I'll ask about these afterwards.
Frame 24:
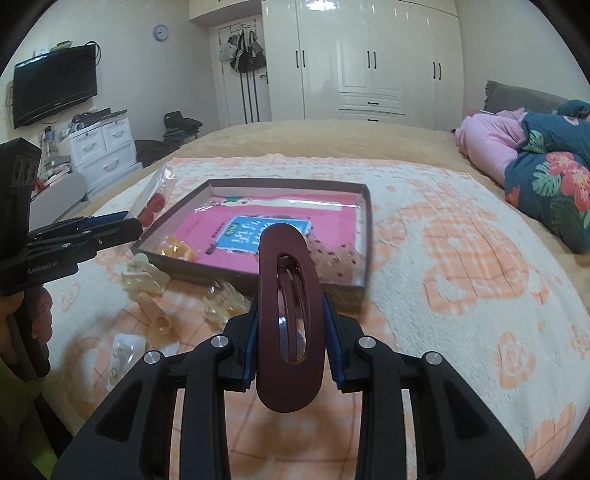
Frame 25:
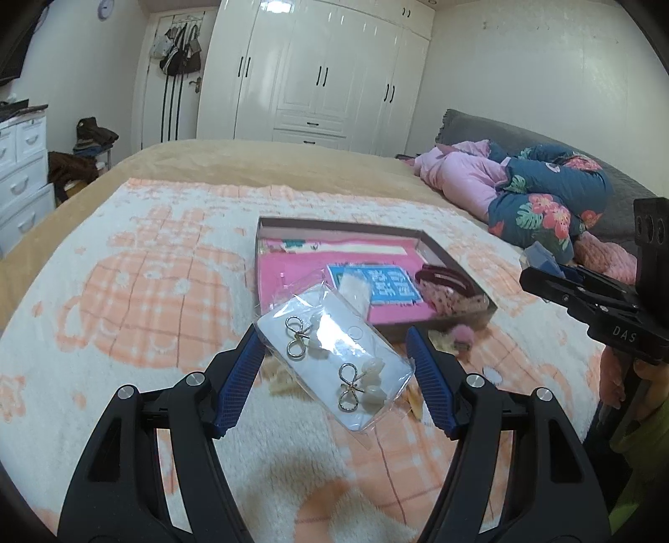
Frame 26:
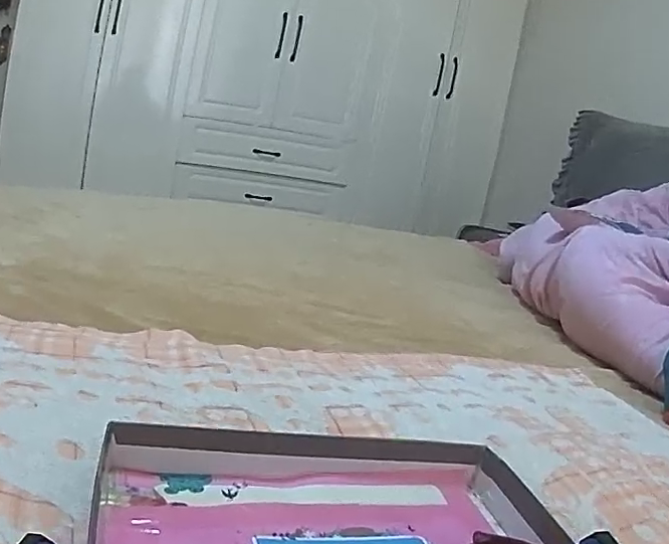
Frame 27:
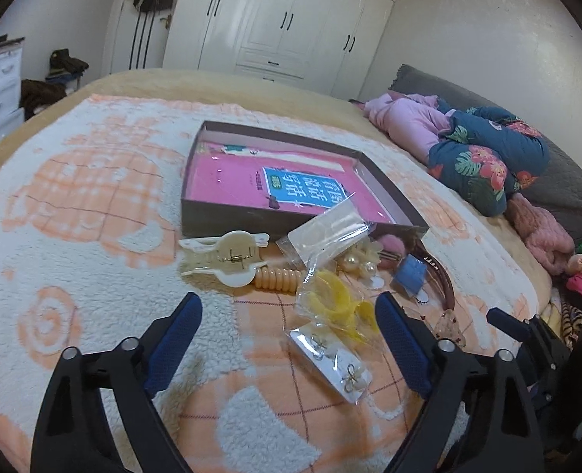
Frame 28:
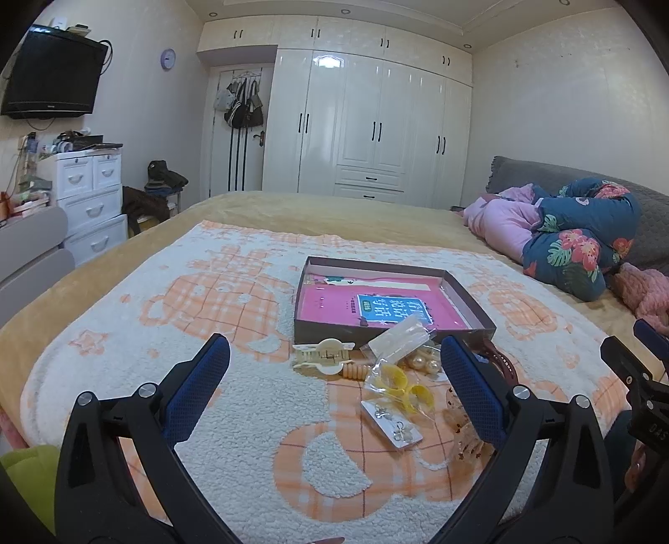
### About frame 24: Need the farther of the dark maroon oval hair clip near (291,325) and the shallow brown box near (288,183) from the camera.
the shallow brown box

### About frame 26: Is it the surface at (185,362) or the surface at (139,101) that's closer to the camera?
It's the surface at (185,362).

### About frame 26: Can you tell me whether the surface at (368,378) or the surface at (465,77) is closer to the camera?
Should be the surface at (368,378).

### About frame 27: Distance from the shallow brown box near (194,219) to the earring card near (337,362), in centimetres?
I get 15.7 cm.

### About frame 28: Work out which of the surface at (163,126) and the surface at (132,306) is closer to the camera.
The surface at (132,306) is in front.

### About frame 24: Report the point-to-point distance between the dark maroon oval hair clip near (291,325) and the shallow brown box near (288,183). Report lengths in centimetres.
I get 32.2 cm.

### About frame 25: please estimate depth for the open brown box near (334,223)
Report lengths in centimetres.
Roughly 42.1 cm.

